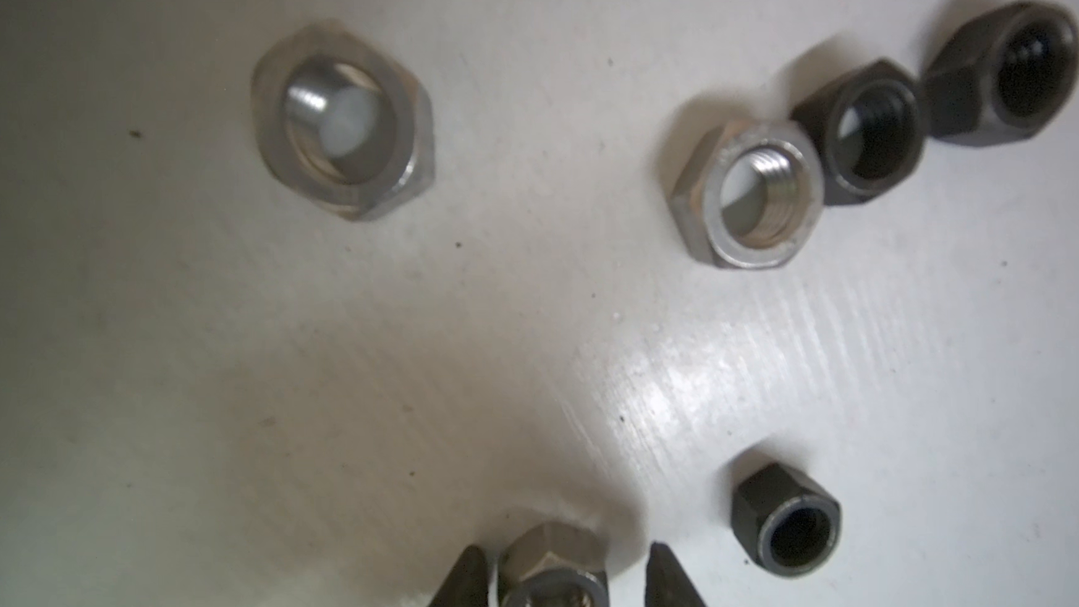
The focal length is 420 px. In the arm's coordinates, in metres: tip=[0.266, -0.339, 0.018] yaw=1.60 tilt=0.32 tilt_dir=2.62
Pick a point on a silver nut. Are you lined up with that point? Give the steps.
Silver nut: pixel (552, 588)
Where the gripper would land: (570, 565)
Gap right in the image ≈ -0.005 m
Gap up in the image ≈ -0.003 m
Image right, in the arm's axes = (cos(yaw), sin(yaw)) = (cos(1.60), sin(1.60)) = (-0.029, 1.000)
Image up, in the arm's axes = (-sin(yaw), cos(yaw)) = (-1.000, -0.029)
Move = gap right × image right + gap up × image up = -0.005 × (-0.029, 1.000) + (-0.003) × (-1.000, -0.029) = (0.003, -0.005) m
Target = tip + move = (0.266, -0.339) + (0.003, -0.005) = (0.269, -0.344) m
Length of the move = √(0.003² + (-0.005)²) = 0.006 m
Lined up (within 0.02 m)? 0.006 < 0.02, so yes
